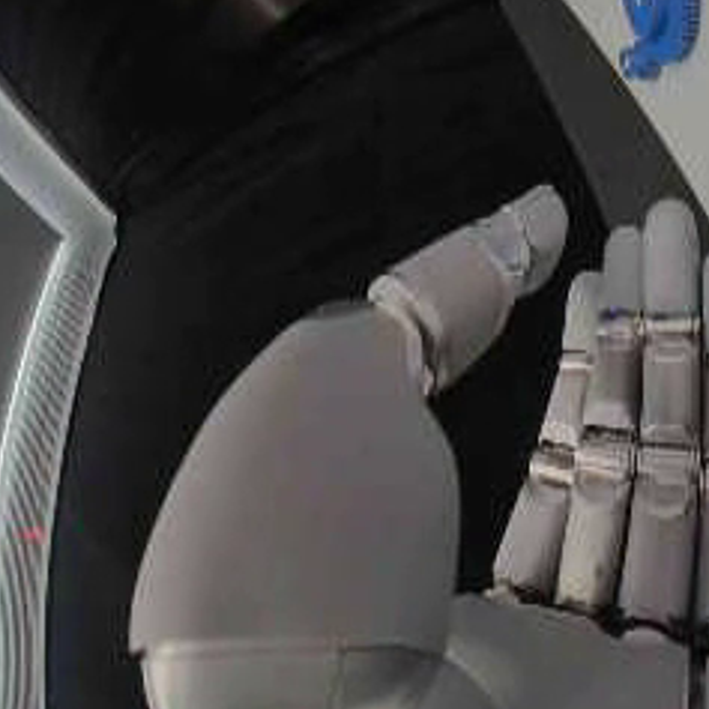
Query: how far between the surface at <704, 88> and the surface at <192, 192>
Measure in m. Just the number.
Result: 1.83
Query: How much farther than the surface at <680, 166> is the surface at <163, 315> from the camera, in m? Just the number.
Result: 1.24
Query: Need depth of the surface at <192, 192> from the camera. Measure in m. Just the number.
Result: 1.69
